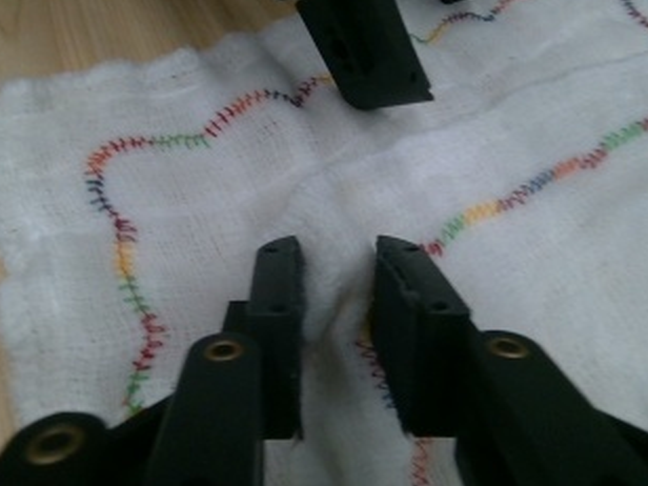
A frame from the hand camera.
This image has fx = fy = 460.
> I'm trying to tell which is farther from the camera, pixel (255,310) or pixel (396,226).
pixel (396,226)
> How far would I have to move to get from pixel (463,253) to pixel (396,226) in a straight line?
0.6 inches
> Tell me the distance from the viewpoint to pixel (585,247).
4.5 inches
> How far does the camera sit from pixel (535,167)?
5.0 inches
